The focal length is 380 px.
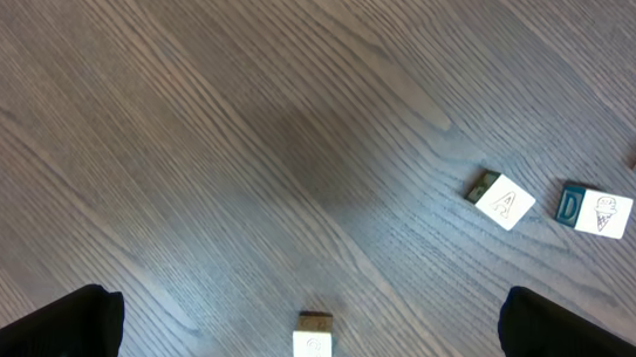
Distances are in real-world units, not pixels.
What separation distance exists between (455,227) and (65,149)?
352mm

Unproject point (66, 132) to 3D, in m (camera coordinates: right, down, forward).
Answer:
(-0.233, -0.042, 0.336)

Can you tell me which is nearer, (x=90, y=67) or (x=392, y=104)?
(x=392, y=104)

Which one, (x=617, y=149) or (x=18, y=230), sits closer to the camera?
(x=617, y=149)

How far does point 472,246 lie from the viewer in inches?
12.25

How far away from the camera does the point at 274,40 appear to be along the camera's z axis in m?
0.310

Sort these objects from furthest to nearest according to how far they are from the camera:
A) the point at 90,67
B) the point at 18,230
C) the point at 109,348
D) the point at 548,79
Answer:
1. the point at 18,230
2. the point at 90,67
3. the point at 548,79
4. the point at 109,348

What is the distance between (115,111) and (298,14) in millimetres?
182

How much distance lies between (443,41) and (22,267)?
1.430ft

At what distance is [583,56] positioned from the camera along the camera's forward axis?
28.9cm

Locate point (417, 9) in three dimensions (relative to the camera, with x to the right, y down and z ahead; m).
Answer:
(0.077, -0.131, 0.297)

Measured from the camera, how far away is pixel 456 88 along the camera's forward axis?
30.0 centimetres

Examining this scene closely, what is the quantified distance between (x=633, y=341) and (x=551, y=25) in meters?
0.251

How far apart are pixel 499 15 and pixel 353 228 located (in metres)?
0.199

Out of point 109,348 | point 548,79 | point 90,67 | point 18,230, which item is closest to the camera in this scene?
point 109,348

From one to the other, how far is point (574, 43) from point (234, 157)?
276 mm

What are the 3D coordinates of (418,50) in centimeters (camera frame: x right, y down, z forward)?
(7.8, -10.0, 30.0)

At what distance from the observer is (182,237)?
0.335m

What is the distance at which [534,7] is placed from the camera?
0.289m

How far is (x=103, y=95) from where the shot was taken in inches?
12.94

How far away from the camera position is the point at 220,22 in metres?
0.312

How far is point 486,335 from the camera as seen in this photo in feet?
1.043

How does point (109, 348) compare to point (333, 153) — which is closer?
point (109, 348)
